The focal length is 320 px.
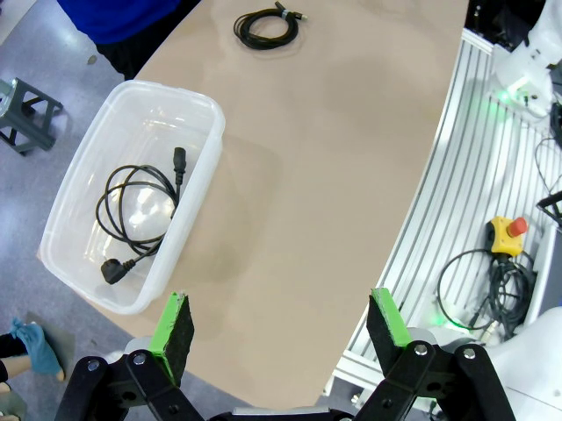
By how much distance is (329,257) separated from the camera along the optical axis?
49.9 cm

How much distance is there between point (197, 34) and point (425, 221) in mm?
651

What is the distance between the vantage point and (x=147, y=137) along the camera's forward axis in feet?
1.76

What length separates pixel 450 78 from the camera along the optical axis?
0.57 meters

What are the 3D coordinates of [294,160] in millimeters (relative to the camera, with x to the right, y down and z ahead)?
(26, -95, 533)

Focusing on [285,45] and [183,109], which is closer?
[183,109]

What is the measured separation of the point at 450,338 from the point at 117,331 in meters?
1.44

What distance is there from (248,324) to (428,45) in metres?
0.68

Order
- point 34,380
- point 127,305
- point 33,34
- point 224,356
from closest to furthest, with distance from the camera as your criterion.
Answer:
point 127,305 < point 224,356 < point 34,380 < point 33,34

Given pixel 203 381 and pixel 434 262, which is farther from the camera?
pixel 203 381

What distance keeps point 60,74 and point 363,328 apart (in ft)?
7.61

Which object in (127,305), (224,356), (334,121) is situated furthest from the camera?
(334,121)

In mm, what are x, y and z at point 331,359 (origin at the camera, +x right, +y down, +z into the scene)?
(83, 226, 466)

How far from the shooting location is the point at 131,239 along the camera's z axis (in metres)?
0.50

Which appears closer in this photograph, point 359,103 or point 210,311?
point 210,311

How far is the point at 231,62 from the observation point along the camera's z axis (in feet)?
1.90

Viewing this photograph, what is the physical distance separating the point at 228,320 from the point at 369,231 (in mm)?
267

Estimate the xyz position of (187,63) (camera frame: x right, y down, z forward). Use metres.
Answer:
(-0.189, -0.315, 0.584)

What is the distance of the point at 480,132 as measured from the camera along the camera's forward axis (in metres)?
0.70

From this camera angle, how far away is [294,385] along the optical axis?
1.503ft

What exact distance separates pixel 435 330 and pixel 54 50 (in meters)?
2.75

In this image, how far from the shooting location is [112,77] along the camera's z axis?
5.343 ft

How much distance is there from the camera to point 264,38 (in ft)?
1.88
